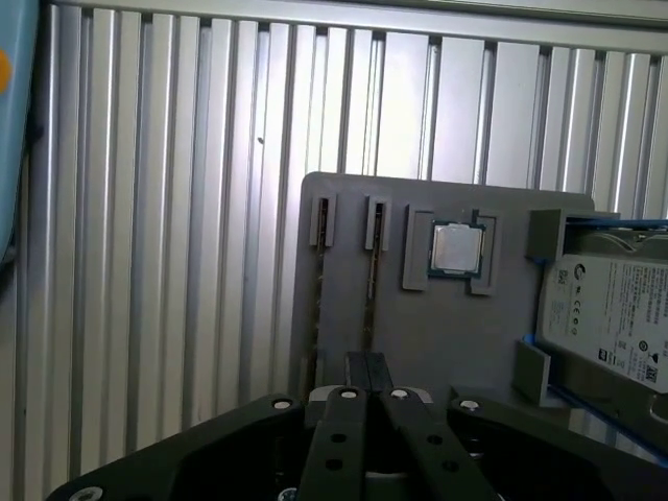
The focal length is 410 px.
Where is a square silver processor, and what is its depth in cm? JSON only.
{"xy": [457, 242], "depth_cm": 27.4}
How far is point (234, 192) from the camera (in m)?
0.29
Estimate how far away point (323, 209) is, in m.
0.28
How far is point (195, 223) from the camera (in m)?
0.29
